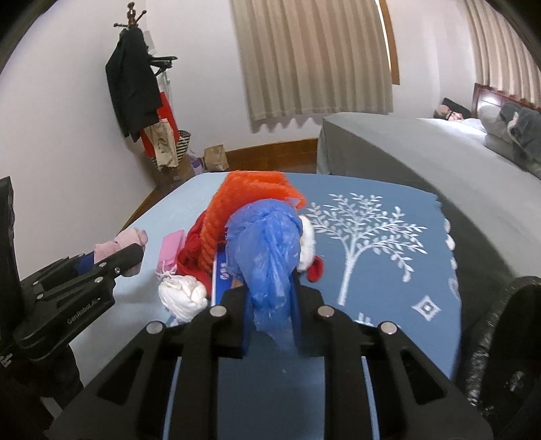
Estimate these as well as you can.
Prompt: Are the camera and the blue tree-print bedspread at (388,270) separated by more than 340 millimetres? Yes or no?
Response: No

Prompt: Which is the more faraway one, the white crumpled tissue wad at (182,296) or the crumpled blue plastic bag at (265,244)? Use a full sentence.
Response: Measured from the camera, the farther of the white crumpled tissue wad at (182,296) and the crumpled blue plastic bag at (265,244) is the white crumpled tissue wad.

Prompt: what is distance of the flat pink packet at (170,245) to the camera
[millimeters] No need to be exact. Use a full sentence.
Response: The flat pink packet at (170,245) appears at a camera distance of 270 millimetres.

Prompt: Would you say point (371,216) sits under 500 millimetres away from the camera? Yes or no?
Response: Yes

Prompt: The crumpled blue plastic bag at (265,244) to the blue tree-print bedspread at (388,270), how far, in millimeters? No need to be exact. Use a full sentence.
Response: Measured in 3D, the distance from the crumpled blue plastic bag at (265,244) to the blue tree-print bedspread at (388,270) is 170 millimetres.

